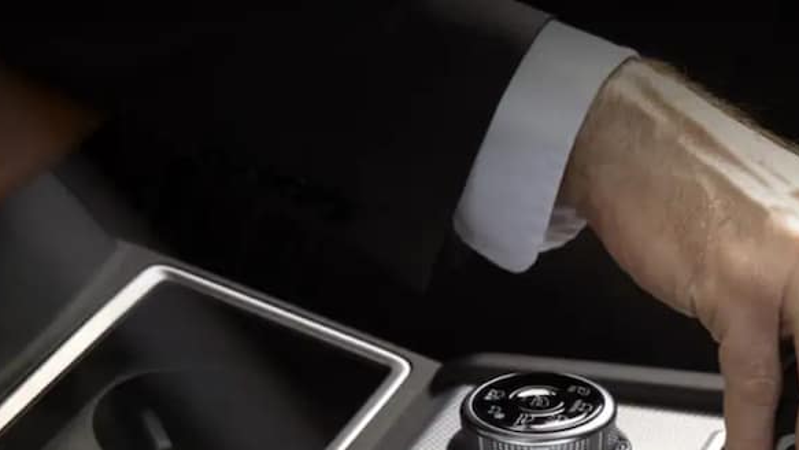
the chrome rotary dial z distance from camera (inches)	38.4
